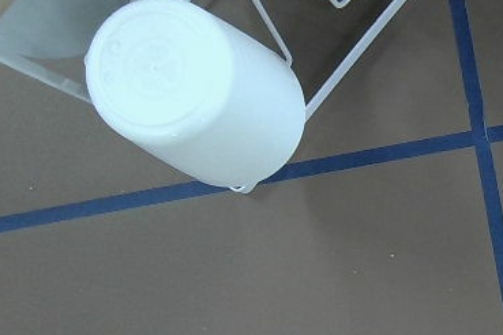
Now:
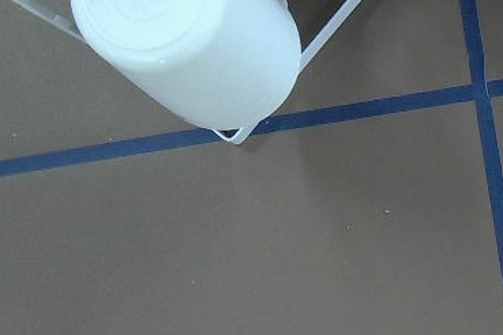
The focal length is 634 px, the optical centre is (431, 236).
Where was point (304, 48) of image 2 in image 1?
[308, 101]
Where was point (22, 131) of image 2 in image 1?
[37, 185]
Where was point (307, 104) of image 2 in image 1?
[312, 153]
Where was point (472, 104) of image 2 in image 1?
[472, 149]
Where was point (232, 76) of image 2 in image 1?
[240, 143]
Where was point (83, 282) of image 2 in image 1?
[98, 331]
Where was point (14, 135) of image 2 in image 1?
[29, 189]
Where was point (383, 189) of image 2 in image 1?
[388, 235]
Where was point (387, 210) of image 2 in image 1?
[392, 255]
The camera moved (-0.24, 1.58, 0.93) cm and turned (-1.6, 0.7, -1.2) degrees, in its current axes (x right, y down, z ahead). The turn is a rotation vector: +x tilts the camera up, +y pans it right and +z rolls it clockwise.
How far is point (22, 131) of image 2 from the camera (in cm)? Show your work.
Match in image 1: (37, 185)
Lens distortion: small
With the camera's turn undone = (37, 185) rotated by (1.6, -0.7, 1.2) degrees = (26, 158)
Parallax in y = 158 - 131 = 27 px
Pixels from centre = 158 - 236 = -78 px
Depth = (focal length · move down - pixels from centre · move ahead) / parallax = (634 · 1.58 - (-78) · 0.93) / 27 = (1001.72 - (-72.54)) / 27 = 1074.26 / 27 = 39.8 cm
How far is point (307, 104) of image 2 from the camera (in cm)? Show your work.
Match in image 1: (312, 153)
Lens distortion: small
With the camera's turn undone = (312, 153) rotated by (1.6, -0.7, 1.2) degrees = (305, 132)
Parallax in y = 132 - 104 = 28 px
Pixels from centre = 132 - 236 = -104 px
Depth = (focal length · move down - pixels from centre · move ahead) / parallax = (634 · 1.58 - (-104) · 0.93) / 28 = (1001.72 - (-96.72)) / 28 = 1098.44 / 28 = 39.2 cm
